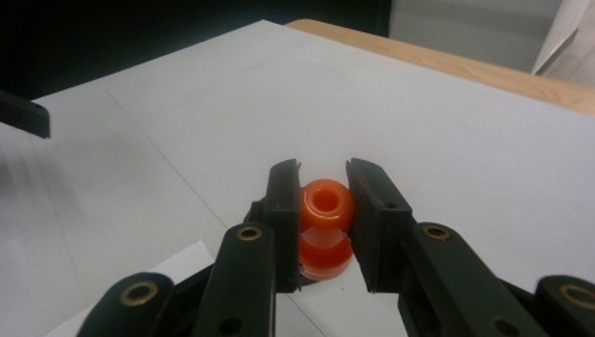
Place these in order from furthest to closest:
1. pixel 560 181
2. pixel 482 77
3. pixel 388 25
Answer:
1. pixel 388 25
2. pixel 482 77
3. pixel 560 181

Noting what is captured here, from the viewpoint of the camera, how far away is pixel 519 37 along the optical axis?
1255mm

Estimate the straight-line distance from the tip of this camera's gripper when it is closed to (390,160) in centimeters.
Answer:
15.0

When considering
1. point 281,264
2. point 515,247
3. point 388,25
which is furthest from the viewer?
point 388,25

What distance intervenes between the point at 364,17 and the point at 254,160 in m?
1.345

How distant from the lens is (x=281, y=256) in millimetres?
77

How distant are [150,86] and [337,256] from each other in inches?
14.81

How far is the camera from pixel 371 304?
0.164m

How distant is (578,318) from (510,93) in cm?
31.9

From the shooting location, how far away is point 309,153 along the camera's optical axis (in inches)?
10.37

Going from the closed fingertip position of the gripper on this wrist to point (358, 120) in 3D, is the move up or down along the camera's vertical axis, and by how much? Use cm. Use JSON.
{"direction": "up", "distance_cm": 5.5}

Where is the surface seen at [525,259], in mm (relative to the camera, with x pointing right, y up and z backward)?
(132, -52, -173)

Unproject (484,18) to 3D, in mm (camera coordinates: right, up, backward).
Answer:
(818, 651, -1309)

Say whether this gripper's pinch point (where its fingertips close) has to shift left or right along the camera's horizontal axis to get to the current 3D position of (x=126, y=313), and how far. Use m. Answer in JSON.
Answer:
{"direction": "left", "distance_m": 0.038}

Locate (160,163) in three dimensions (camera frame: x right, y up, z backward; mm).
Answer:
(-122, 5, -274)

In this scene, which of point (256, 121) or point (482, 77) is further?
point (482, 77)

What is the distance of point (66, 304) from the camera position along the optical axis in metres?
0.182

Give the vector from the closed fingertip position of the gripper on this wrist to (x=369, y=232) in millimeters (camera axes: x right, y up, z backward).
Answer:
(10, -8, 32)

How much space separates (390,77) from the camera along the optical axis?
1.146ft

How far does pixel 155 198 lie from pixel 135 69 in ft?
0.899

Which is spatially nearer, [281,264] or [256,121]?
[281,264]

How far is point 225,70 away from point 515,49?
1.410 meters

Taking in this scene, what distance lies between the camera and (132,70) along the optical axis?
1.397 ft

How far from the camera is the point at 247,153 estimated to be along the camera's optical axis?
272 millimetres

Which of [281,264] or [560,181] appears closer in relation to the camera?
[281,264]

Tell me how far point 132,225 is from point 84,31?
395 millimetres

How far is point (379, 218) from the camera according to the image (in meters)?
0.074
